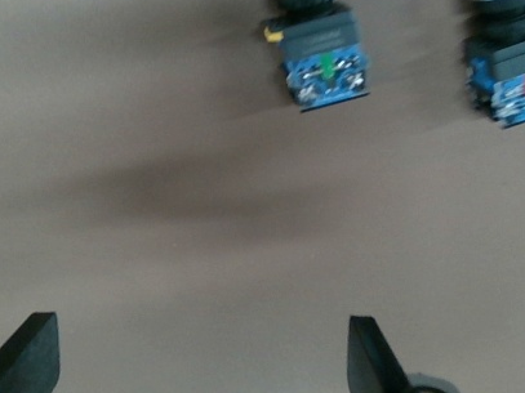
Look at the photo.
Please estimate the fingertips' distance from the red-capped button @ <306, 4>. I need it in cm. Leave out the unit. 14
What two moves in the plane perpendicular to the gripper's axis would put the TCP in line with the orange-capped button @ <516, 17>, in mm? right: 135; up: 111
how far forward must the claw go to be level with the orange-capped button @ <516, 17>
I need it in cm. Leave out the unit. 7
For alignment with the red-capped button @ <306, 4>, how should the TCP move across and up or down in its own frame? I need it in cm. right: 4; up: 11
